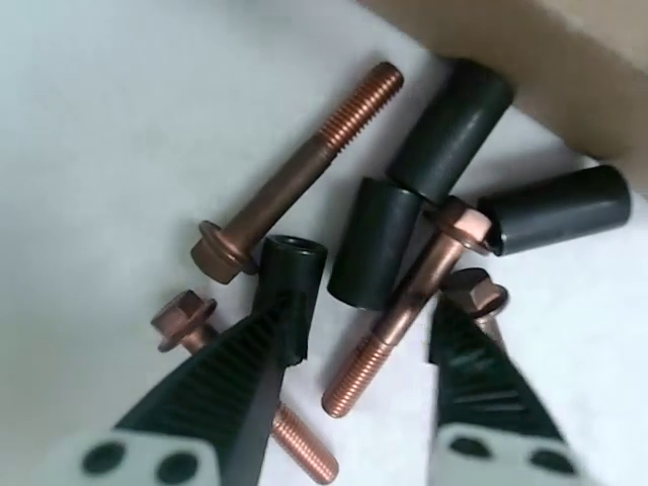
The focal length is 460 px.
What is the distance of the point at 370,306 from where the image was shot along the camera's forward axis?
12.3cm

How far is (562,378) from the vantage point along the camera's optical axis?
0.457 feet

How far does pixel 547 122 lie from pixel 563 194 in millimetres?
21

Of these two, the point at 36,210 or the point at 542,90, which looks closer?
the point at 542,90

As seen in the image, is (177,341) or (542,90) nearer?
(542,90)

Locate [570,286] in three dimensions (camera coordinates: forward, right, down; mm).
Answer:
(134, 69, 13)

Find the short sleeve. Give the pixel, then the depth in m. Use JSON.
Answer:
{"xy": [290, 267], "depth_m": 0.123}

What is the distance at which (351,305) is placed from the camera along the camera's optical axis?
0.123 metres

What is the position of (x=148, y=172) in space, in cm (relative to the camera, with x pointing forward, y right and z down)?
(12.8, -5.2, -2.0)

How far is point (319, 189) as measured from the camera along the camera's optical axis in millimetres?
128

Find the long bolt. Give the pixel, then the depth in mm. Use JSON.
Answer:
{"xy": [304, 162], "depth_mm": 123}

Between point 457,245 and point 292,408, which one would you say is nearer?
point 457,245

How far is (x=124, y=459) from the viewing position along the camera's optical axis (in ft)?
0.238

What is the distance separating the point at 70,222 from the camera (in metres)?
0.130

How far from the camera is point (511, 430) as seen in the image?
8.0 cm

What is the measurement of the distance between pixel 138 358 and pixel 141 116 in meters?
0.071

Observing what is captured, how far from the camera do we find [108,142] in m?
0.126

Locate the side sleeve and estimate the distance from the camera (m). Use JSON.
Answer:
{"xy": [556, 208], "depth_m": 0.113}

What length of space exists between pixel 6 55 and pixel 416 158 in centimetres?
11.3
